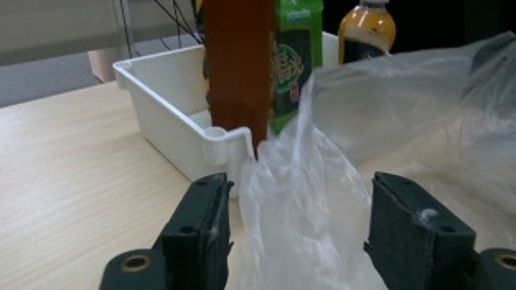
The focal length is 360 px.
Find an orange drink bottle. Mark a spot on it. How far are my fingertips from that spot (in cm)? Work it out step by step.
Where the fingertips would meet: at (302, 198), depth ≈ 11.4 cm
Orange drink bottle: at (368, 27), depth ≈ 36.4 cm
Forward = object depth - fingertip depth = 36.4 - 11.4 = 25.0 cm
Right of the fingertips ≈ 8.9 cm
Down from the fingertips ≈ -15.9 cm
Distance = √(forward² + right² + down²) = √(25.0² + 8.9² + (-15.9)²) = 30.9 cm
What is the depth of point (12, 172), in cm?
35.2
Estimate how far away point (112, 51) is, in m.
1.714
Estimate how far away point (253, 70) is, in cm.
27.9
